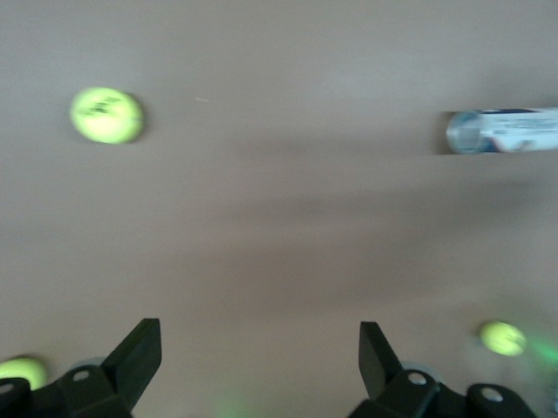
If you measured straight from the surface at (134,232) to the can at (502,132) with a ruler, what would you get? In inches, please. Just the number. 23.8
Which is the closer of the two, the surface at (329,394) or the surface at (134,232)? surface at (134,232)
quick q: the can at (502,132) under 10 inches from the cam? No.
